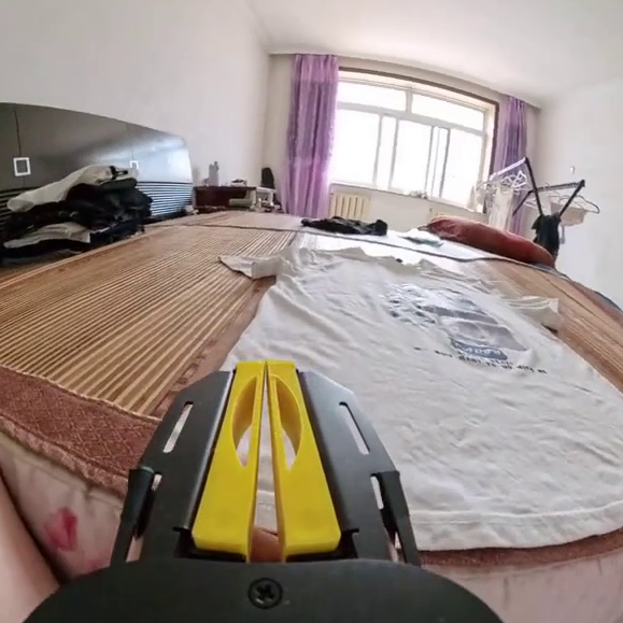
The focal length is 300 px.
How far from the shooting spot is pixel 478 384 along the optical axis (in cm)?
33.3

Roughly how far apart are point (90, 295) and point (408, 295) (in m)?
0.60

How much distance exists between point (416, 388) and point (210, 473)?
0.27m

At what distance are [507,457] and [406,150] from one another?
449.8 centimetres

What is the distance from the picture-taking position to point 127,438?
0.598ft

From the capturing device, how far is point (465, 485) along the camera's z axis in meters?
0.19

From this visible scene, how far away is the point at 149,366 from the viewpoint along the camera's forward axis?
27.6 cm

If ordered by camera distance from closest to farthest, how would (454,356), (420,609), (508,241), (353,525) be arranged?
1. (420,609)
2. (353,525)
3. (454,356)
4. (508,241)

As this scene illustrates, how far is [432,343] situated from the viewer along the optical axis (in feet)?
1.37

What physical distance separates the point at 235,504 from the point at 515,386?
405 mm

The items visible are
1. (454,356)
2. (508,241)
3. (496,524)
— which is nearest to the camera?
(496,524)

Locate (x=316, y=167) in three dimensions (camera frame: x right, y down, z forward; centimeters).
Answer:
(11.5, -188.8, 383.8)

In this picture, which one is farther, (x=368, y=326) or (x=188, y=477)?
(x=368, y=326)

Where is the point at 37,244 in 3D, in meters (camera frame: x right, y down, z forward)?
(-0.846, -0.255, 0.709)

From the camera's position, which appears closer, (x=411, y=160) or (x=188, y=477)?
(x=188, y=477)

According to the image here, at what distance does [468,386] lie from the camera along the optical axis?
325 millimetres

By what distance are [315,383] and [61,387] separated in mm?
251

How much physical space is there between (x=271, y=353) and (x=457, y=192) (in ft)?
14.86

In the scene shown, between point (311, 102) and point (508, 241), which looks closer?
point (508, 241)

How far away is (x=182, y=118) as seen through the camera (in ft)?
6.57

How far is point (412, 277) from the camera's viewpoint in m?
0.80

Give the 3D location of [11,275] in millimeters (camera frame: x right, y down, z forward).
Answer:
(-709, -123, 506)

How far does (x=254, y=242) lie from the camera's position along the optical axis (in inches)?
38.10
